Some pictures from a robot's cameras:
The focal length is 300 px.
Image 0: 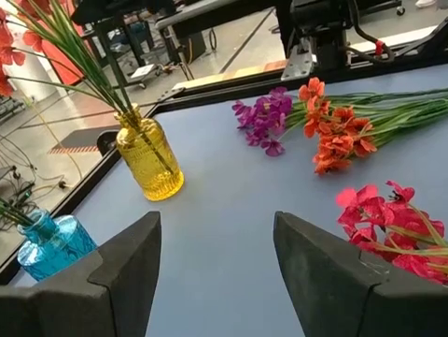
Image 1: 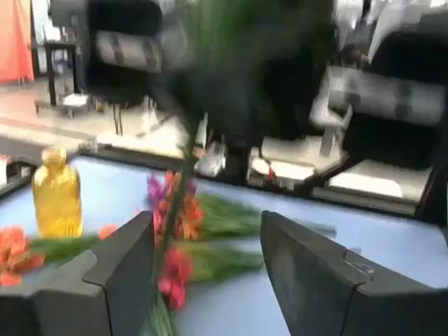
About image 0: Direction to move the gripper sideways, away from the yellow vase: right.
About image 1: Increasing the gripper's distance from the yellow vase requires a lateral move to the right.
